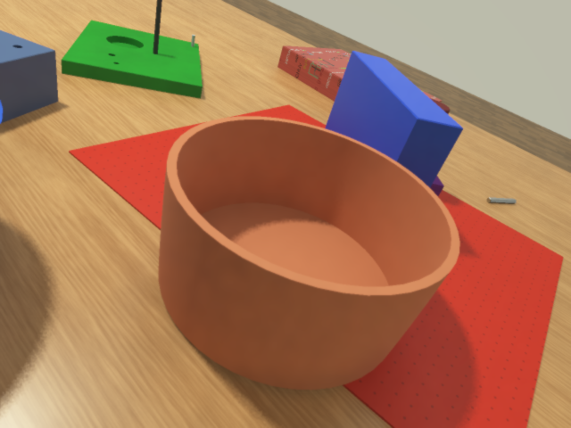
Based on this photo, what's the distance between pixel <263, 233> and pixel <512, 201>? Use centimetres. 29.9
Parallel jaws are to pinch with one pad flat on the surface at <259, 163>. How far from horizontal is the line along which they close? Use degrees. 1
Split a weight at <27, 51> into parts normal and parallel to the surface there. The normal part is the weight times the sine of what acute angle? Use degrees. 90
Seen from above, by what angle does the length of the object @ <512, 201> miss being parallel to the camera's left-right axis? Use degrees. 18
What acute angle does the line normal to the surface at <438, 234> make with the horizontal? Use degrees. 0
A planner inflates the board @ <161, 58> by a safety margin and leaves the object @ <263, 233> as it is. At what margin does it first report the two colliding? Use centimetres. 18.8
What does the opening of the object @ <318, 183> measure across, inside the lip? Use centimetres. 14.1
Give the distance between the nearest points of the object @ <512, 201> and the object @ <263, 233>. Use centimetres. 20.0
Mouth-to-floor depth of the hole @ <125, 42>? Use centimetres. 0.8
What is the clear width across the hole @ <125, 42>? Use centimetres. 4.1
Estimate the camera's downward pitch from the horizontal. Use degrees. 34
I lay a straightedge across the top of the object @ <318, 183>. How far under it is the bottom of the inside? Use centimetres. 6.4
